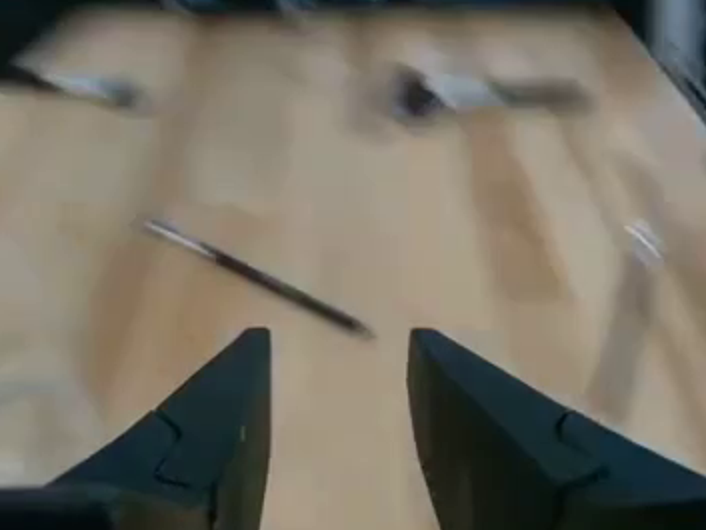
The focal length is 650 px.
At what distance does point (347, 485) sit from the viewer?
0.280 meters

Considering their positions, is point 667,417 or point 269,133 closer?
point 667,417

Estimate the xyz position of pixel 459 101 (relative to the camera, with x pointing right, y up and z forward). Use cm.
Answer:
(8.2, 13.0, 52.0)

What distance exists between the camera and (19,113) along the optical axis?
0.477m

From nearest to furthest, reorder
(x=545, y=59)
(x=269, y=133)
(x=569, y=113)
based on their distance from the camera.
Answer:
(x=269, y=133) → (x=569, y=113) → (x=545, y=59)

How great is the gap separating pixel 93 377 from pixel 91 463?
0.269m

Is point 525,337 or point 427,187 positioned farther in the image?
point 427,187

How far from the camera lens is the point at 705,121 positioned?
1.692 feet

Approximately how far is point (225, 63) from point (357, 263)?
26.9 cm

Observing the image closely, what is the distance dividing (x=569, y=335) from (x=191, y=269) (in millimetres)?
208

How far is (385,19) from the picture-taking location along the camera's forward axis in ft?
2.056

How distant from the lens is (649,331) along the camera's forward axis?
1.163 ft

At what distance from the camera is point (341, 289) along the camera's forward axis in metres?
0.362

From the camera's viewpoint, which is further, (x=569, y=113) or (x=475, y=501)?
(x=569, y=113)

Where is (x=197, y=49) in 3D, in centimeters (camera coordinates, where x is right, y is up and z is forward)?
(-14.1, 19.4, 56.6)

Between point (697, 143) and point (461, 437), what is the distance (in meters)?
0.481

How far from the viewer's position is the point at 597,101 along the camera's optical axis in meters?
0.529

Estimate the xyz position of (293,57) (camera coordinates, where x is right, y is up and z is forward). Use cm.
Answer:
(-5.4, 18.3, 56.4)

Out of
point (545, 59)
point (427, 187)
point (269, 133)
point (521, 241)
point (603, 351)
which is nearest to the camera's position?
point (603, 351)

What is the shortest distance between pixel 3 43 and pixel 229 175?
0.158 metres

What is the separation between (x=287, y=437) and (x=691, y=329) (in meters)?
0.220

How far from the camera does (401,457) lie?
11.47 inches

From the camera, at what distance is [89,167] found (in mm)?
430
